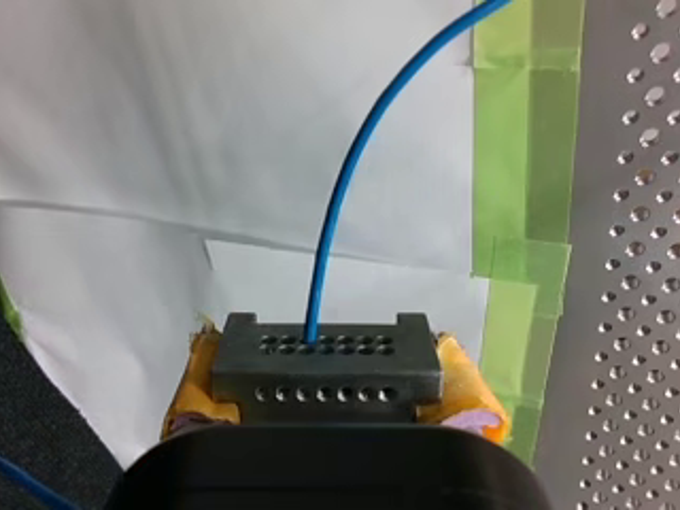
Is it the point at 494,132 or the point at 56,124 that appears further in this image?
the point at 56,124

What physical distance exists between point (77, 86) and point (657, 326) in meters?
0.38

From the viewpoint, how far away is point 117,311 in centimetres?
49.5

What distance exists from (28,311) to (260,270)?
0.736ft

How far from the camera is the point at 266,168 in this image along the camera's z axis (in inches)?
15.48

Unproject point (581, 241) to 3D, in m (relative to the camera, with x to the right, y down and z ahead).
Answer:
(0.130, -0.007, 0.353)

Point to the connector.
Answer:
(326,362)

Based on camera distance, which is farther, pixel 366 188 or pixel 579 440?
pixel 579 440

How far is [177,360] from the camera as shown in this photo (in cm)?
50.5

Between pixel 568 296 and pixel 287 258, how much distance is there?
17.1cm

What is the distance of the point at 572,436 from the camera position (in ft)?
1.34

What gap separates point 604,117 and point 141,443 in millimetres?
461

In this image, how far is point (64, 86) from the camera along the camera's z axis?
1.344ft

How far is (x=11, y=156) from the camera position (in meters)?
0.45

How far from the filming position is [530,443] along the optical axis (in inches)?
16.55

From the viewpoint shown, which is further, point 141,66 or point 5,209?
point 5,209

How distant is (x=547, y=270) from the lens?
365mm

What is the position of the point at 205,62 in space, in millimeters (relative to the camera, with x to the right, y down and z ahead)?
(-79, -112, 374)
